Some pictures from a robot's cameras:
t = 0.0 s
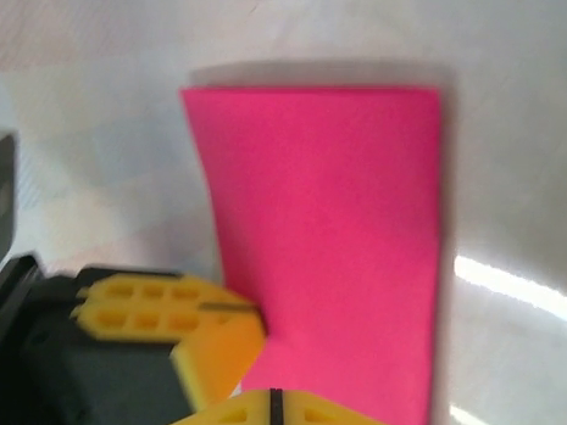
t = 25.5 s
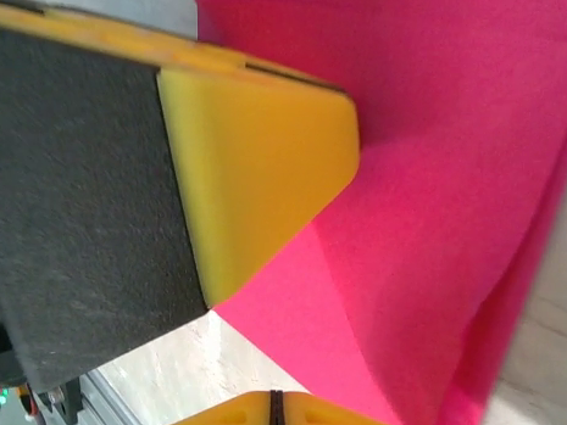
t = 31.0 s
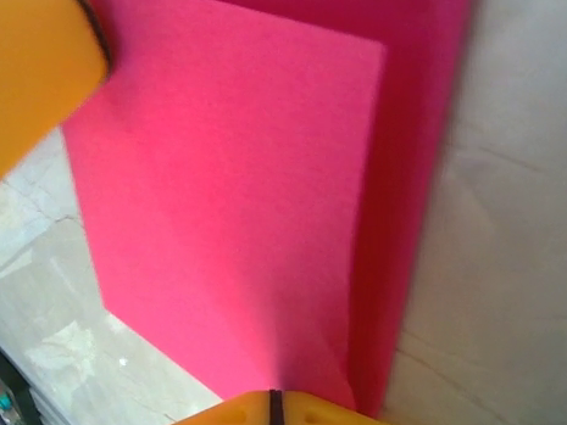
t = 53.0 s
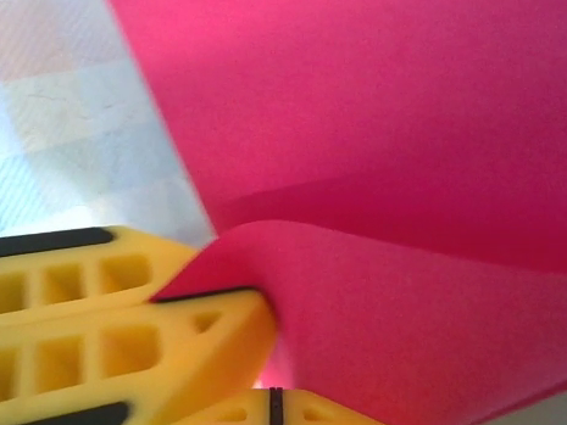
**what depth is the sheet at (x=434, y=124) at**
5.9 cm

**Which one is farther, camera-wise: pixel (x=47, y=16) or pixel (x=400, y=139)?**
Pixel (x=47, y=16)

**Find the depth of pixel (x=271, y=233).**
7.5 cm

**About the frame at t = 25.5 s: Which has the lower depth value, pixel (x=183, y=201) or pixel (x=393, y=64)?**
Pixel (x=183, y=201)

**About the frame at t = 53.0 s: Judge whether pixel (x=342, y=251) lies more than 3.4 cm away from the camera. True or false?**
True

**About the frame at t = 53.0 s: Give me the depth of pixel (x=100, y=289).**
9.5 cm

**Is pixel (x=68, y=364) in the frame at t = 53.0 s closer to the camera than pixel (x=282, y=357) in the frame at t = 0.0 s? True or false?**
True

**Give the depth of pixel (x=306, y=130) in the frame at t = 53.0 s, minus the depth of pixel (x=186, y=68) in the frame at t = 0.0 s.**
-8.5 cm

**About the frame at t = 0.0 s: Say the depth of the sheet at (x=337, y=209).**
13.2 cm

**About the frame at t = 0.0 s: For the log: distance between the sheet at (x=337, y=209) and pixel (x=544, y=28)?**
6.5 cm

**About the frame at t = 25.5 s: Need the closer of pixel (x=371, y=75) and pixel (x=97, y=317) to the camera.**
Pixel (x=97, y=317)

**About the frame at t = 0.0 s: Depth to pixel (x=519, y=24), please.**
8.6 cm

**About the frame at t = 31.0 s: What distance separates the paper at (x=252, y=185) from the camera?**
7.8 cm

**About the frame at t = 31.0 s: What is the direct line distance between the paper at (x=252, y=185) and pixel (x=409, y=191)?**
2.7 cm

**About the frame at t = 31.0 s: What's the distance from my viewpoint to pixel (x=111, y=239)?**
12.1 cm

